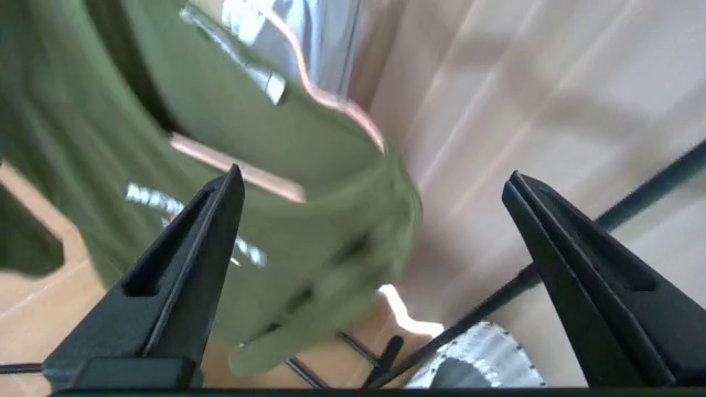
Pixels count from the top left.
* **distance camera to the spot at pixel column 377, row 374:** 107 cm
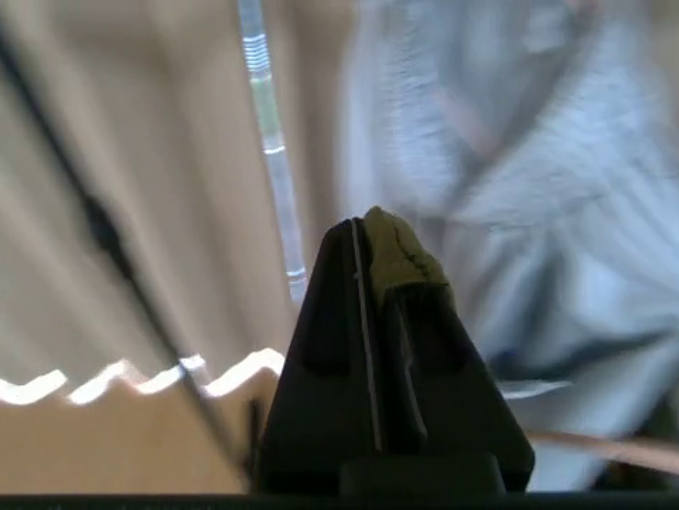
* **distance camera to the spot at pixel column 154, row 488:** 110 cm
